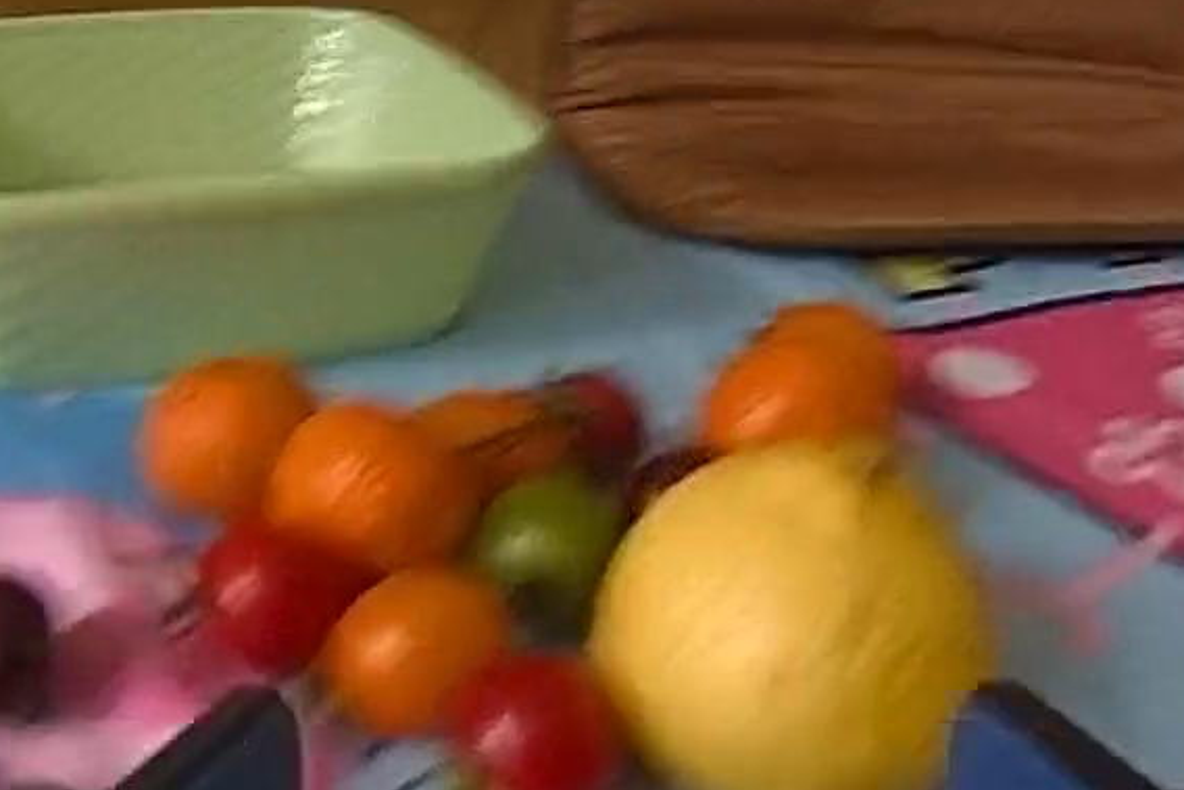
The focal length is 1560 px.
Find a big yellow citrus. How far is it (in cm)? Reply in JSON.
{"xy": [791, 630], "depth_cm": 22.5}
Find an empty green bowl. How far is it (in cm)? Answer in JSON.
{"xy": [176, 194], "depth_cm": 31.6}
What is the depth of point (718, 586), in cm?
23.2
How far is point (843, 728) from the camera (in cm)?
22.3
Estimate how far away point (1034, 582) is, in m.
0.317
